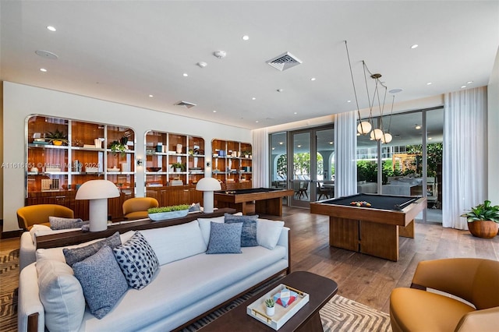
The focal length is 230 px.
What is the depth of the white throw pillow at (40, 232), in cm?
241.0
